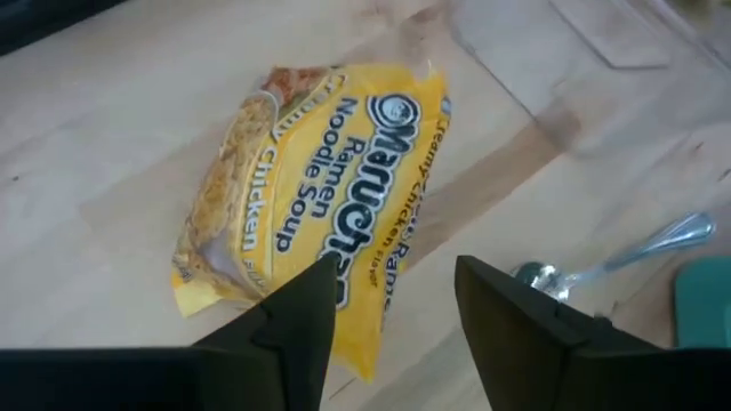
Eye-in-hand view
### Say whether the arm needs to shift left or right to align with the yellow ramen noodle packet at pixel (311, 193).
Left.

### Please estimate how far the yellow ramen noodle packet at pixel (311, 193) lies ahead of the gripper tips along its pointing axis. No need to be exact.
Around 0.04 m.

